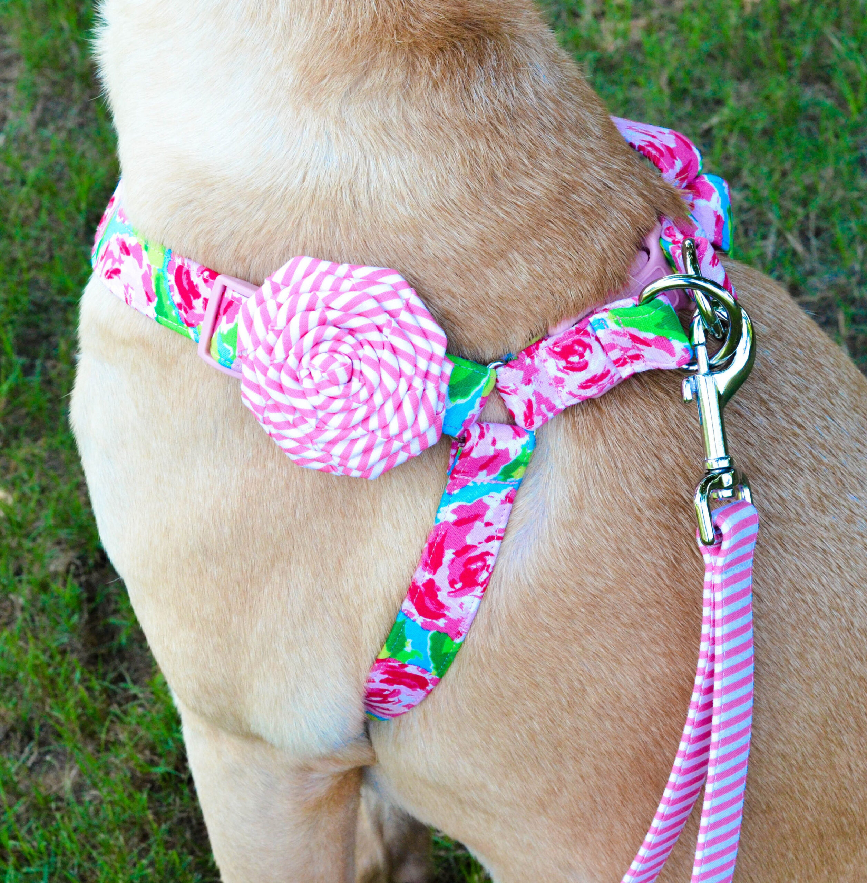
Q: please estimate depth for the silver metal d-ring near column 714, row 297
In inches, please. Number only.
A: 16.6
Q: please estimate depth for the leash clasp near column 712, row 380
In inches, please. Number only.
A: 16.4
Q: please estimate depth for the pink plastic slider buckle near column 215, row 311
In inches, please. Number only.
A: 17.2
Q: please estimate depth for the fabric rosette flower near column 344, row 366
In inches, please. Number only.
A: 16.0
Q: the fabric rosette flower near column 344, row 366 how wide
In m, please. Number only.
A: 0.064
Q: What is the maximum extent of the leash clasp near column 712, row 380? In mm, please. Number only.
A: 86
